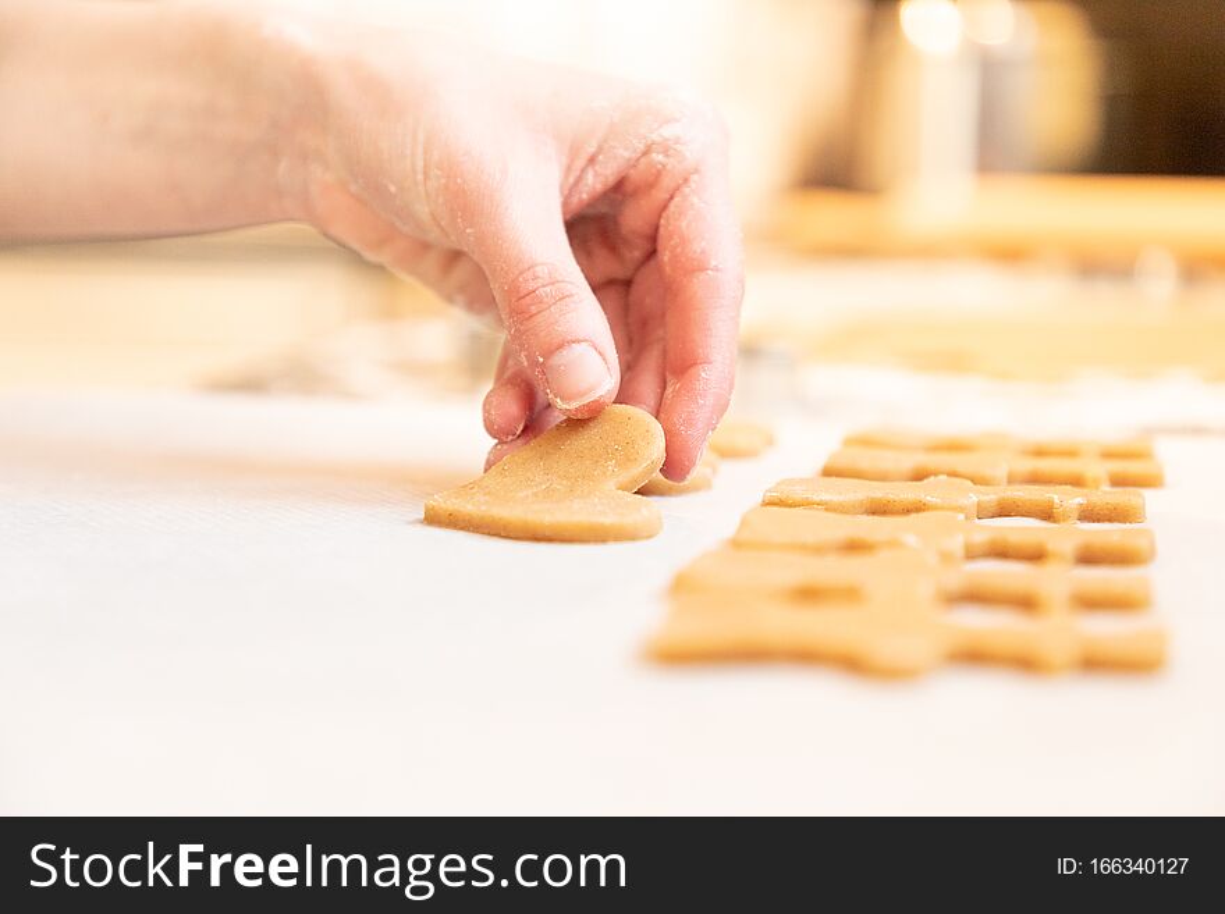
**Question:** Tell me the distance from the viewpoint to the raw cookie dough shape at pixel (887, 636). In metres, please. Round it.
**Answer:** around 0.40 metres

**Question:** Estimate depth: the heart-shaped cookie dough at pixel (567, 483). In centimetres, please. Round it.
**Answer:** around 52 centimetres

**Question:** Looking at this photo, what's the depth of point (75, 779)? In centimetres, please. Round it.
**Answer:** around 36 centimetres

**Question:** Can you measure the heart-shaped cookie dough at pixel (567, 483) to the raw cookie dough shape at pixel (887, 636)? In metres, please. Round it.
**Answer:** around 0.14 metres

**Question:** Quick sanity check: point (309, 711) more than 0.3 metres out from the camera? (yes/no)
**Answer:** yes

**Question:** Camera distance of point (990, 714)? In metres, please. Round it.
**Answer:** around 0.38 metres

